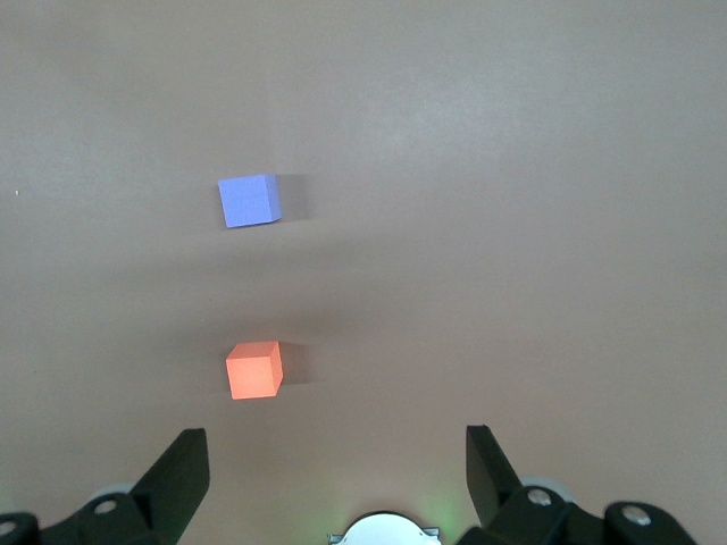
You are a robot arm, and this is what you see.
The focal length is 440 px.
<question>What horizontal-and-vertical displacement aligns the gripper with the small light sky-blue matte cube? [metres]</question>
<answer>It needs 0.130 metres to the left and 0.105 metres up.</answer>
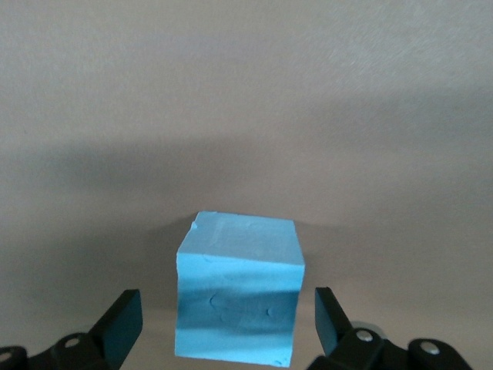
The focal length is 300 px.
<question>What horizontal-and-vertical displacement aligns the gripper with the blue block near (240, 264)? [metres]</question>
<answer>It needs 0.007 metres to the right and 0.027 metres up.</answer>
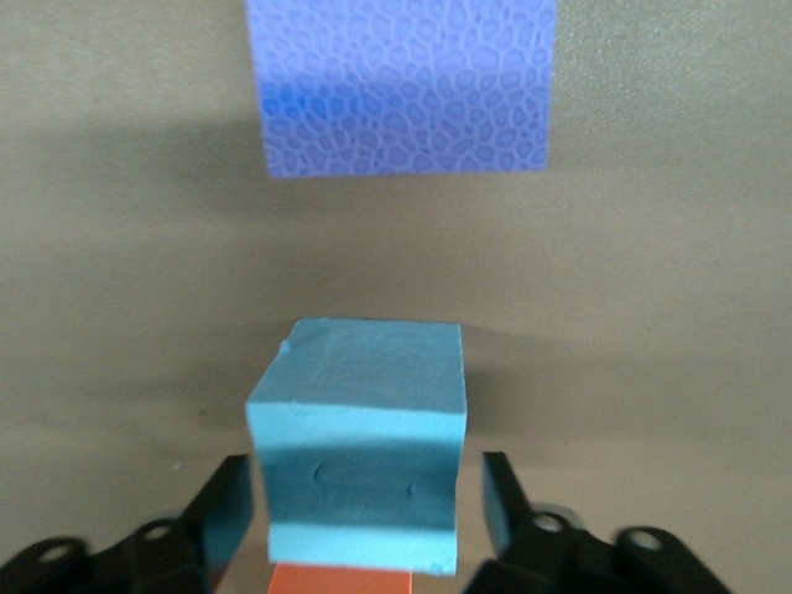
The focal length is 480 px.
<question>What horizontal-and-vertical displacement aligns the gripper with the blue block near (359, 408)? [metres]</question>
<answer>It needs 0.000 metres to the left and 0.033 metres up.</answer>
